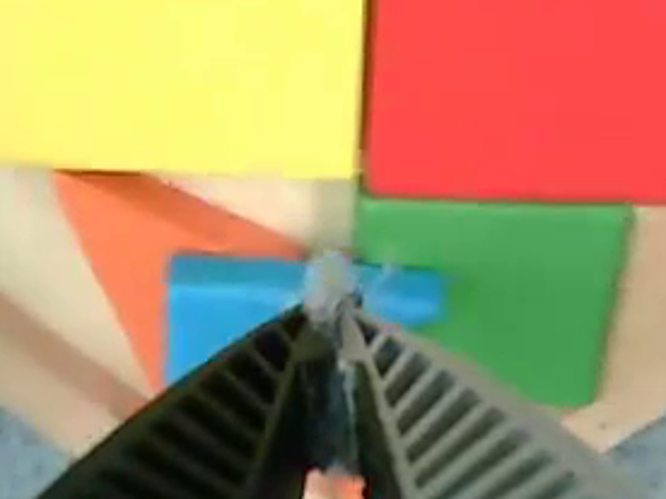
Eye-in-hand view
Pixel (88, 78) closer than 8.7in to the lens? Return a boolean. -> True
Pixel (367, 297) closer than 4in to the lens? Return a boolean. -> False
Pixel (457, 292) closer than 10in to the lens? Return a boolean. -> True
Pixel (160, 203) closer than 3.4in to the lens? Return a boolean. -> False
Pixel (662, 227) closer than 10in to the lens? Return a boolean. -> True
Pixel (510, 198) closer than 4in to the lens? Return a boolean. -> False
